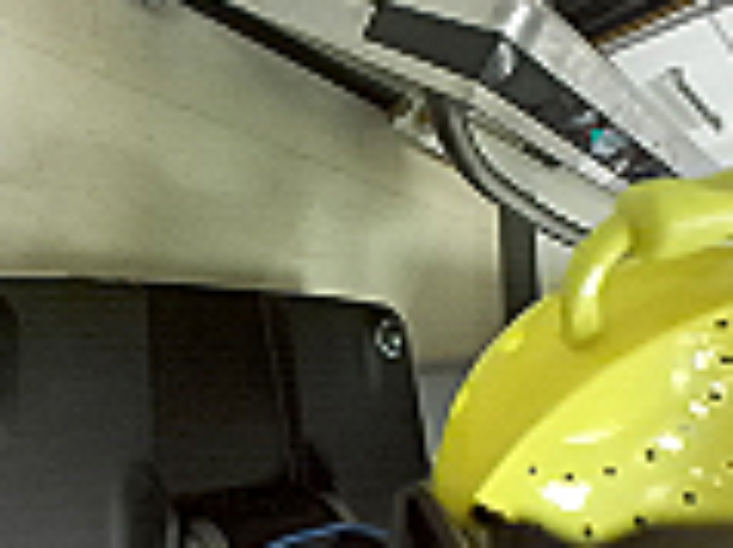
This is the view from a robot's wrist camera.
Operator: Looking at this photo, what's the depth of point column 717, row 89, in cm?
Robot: 106 centimetres
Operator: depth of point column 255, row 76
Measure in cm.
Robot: 110 centimetres
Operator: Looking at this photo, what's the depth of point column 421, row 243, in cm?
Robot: 139 centimetres
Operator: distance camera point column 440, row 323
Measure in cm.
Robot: 139 centimetres
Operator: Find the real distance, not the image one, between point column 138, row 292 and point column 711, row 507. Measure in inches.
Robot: 21 inches
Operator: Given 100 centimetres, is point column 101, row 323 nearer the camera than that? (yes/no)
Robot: yes
